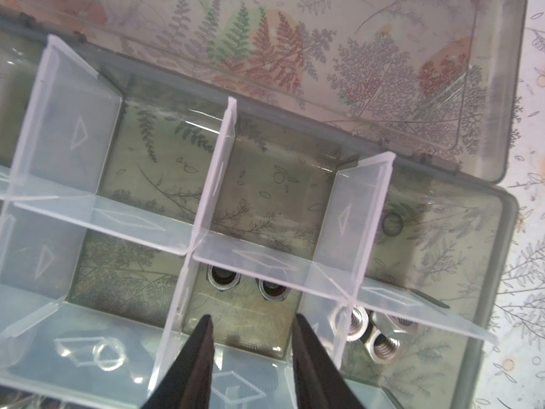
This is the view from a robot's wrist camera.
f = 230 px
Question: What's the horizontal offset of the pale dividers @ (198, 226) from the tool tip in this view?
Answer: 2.3 centimetres to the left

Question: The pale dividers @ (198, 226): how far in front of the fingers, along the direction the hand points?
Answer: 1.8 centimetres

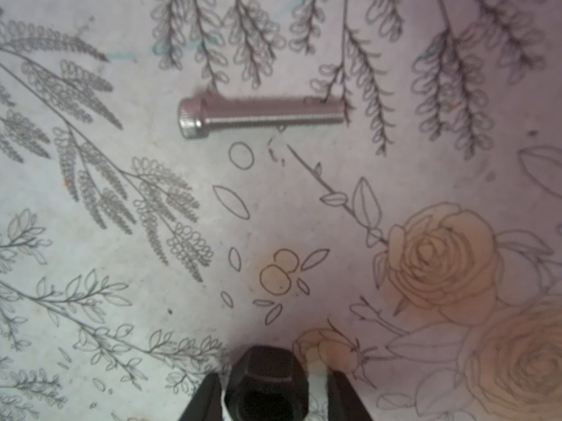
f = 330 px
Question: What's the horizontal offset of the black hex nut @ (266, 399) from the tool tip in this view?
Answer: 0.3 centimetres to the left

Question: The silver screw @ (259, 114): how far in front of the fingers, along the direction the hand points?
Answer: 1.2 centimetres

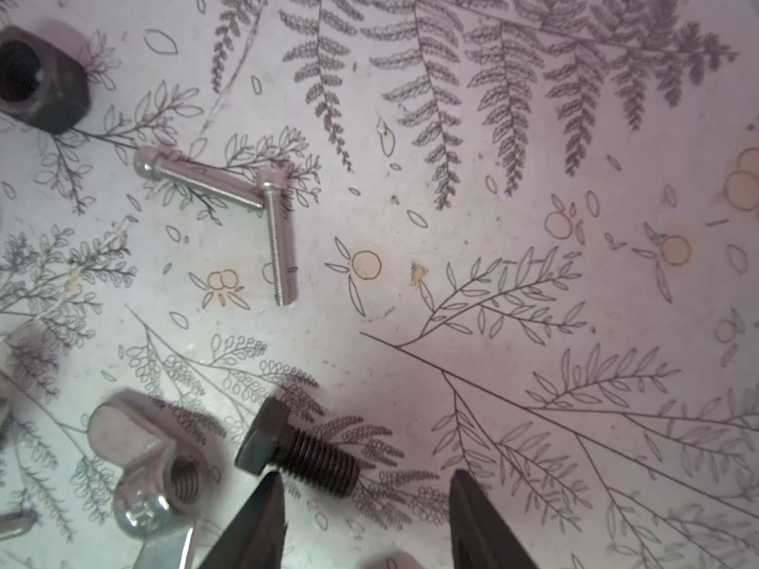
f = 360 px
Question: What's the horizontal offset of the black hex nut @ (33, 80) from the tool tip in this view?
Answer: 9.7 centimetres to the left

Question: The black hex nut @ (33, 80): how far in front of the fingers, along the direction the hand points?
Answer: 5.3 centimetres

